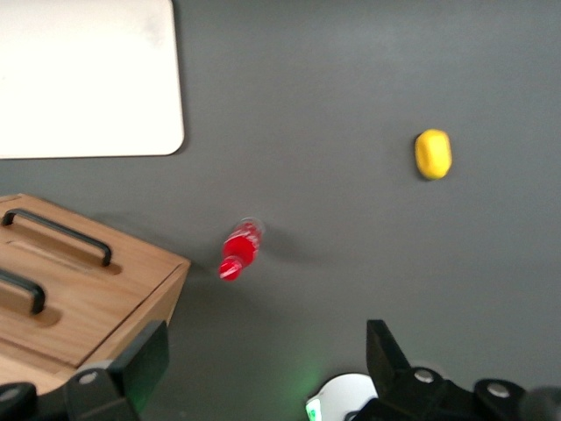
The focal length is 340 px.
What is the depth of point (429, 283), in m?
0.64
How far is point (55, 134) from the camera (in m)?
0.59
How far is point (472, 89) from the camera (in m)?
0.56
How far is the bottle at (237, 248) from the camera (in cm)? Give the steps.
True size: about 5.1 cm
Endpoints: (225, 242), (255, 257)
Apparent size = sqrt((255 - 225)^2 + (257 - 242)^2) = 34 px
Distance from the camera = focal length * true size / apparent size = 340 * 5.1 / 34 = 51.0 cm
